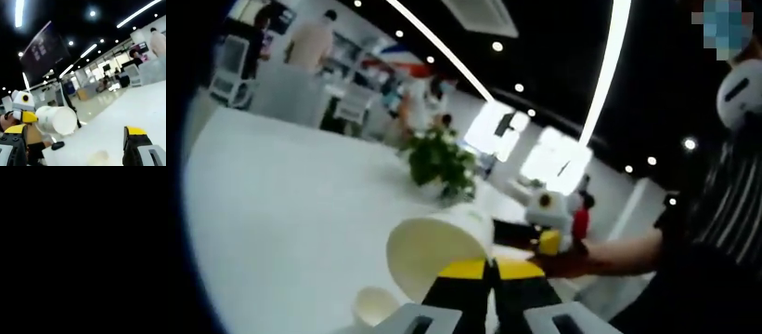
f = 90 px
In terms of distance to the camera, between the spot at pixel (113, 149) and the upright cup at pixel (98, 159) the larger belongs to the spot at pixel (113, 149).
The depth of the tilted cup at pixel (57, 119) is 15 centimeters.
The distance from the camera to the spot at pixel (102, 160) is 18 centimeters.
Measured from the camera, the spot at pixel (124, 95) is 101 centimeters away.
In camera coordinates, the spot at pixel (82, 154) has a depth of 36 centimeters.
distance from the tilted cup at pixel (57, 119) to the upright cup at pixel (98, 159) is roughly 19 centimeters
